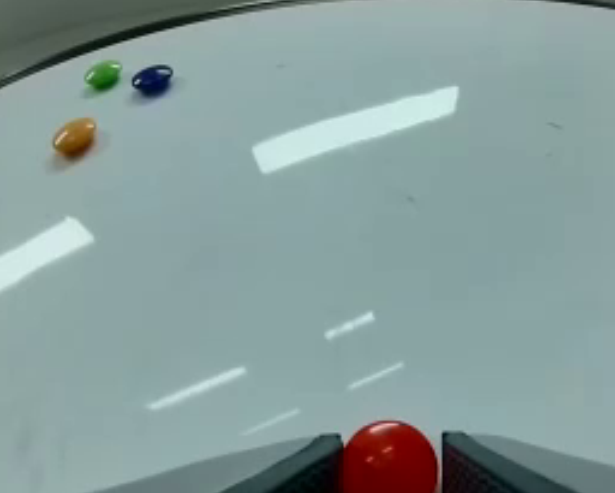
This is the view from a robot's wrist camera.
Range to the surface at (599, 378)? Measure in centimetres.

10.2 centimetres from the camera.

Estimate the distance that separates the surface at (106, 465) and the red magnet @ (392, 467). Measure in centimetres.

Around 9.3 centimetres, point to point.

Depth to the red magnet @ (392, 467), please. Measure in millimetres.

I'd estimate 95 millimetres.

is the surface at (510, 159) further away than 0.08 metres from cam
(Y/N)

Y

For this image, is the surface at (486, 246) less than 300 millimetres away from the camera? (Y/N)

Y

